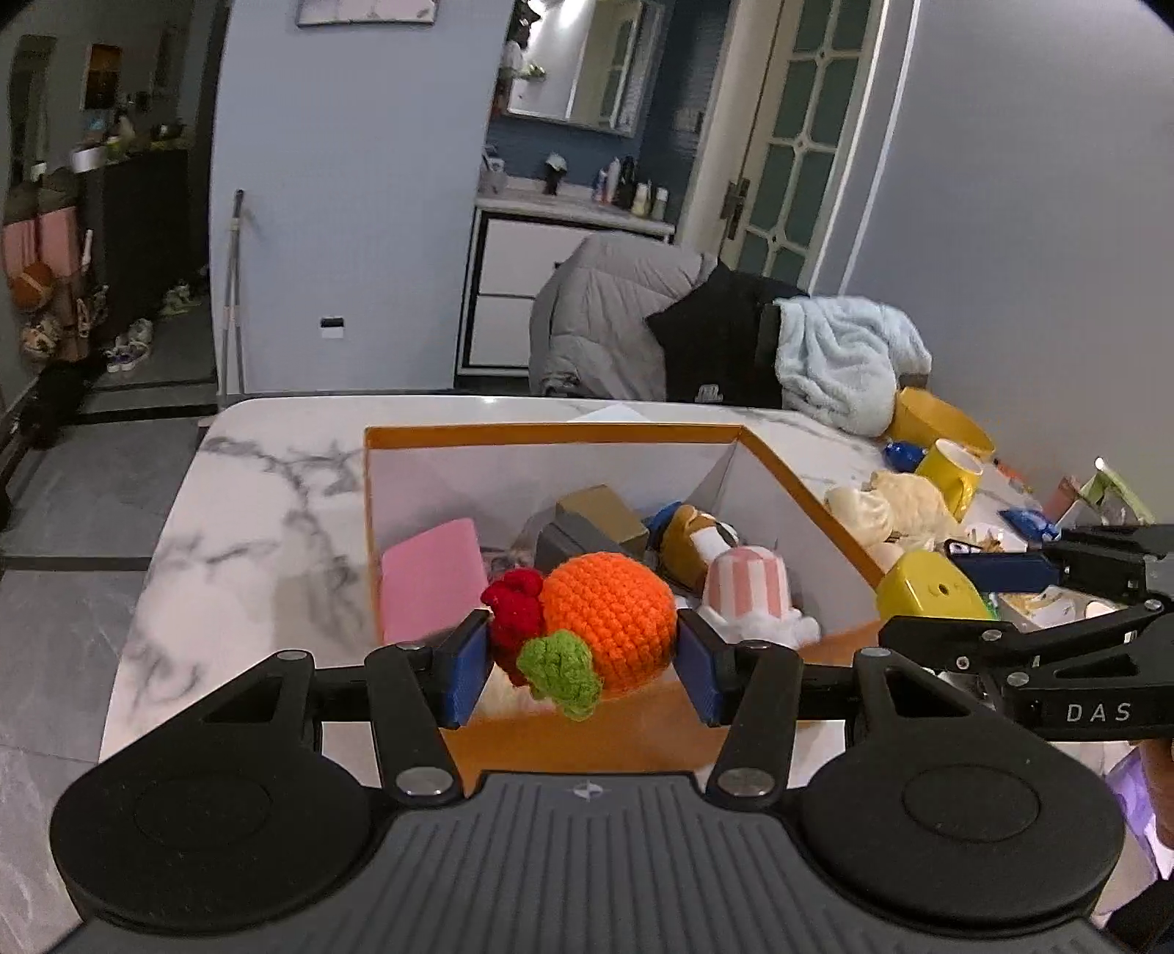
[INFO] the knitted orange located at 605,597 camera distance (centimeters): 13.3
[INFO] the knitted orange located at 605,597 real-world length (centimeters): 3.8
